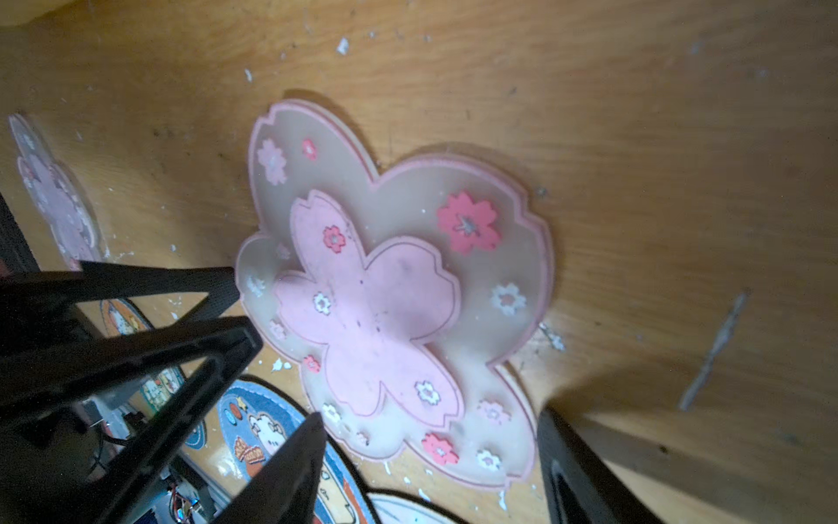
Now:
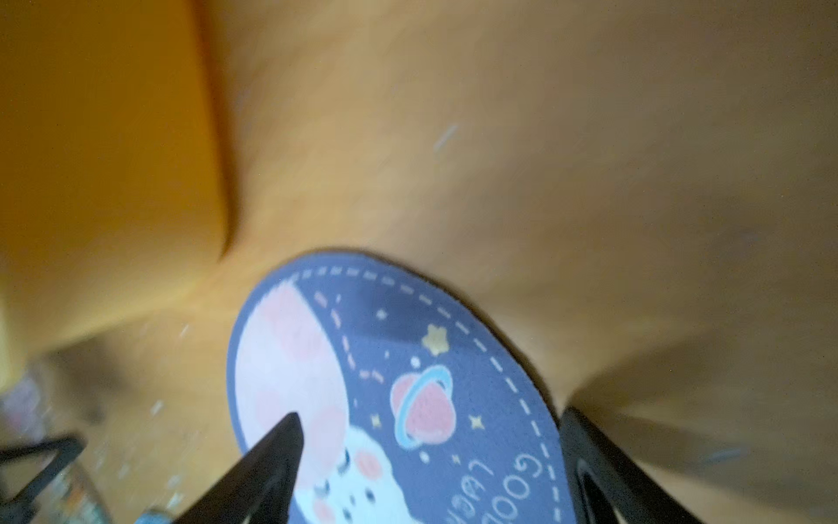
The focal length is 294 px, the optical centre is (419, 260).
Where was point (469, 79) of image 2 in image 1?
out of view
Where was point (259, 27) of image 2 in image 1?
out of view
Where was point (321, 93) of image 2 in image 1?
out of view
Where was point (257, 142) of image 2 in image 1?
out of view
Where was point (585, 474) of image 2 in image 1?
on the gripper
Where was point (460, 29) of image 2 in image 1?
out of view
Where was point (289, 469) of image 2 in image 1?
on the gripper
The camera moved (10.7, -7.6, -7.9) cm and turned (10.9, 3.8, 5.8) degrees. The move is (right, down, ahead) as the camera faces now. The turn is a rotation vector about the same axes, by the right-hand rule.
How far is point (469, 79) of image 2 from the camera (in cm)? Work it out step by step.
In image 1: out of view, so can't triangulate
Estimated depth ≈ 8.5 cm
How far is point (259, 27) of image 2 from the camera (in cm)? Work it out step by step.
In image 1: out of view, so can't triangulate
Estimated depth ≈ 10.8 cm
